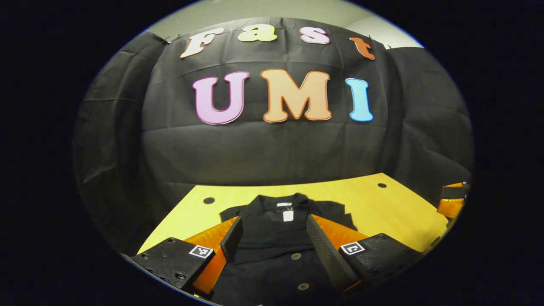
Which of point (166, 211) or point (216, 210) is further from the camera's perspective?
point (166, 211)

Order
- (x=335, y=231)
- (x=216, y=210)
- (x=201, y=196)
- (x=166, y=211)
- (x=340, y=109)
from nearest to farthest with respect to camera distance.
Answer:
(x=335, y=231), (x=216, y=210), (x=201, y=196), (x=340, y=109), (x=166, y=211)

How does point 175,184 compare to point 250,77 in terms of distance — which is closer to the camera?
point 250,77

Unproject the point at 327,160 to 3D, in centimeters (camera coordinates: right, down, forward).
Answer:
(27.8, 3.1, 63.6)

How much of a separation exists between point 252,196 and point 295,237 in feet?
0.99

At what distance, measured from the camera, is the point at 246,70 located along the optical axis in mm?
526

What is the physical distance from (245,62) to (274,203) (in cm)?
73.9

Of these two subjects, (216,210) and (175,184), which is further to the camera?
(175,184)

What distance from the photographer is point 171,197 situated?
2.121 feet

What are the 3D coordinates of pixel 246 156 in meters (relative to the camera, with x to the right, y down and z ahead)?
(-0.120, 0.009, 0.627)

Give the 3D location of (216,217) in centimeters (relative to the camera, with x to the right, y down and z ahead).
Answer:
(-18.5, 24.1, 37.8)

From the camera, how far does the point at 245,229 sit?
1.016ft

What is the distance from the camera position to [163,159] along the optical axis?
597mm

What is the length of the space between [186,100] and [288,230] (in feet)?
2.60

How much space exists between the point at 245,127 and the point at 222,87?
0.27 metres

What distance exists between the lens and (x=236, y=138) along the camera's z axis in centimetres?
60.8

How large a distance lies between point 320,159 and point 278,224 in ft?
1.39

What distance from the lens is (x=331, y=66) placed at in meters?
0.50

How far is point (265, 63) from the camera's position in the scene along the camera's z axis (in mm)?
518

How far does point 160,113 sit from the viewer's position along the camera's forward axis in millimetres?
560

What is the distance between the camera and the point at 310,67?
512 millimetres

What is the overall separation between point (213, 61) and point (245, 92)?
31.7 cm

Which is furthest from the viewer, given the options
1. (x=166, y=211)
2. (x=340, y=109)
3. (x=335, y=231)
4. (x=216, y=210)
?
(x=166, y=211)
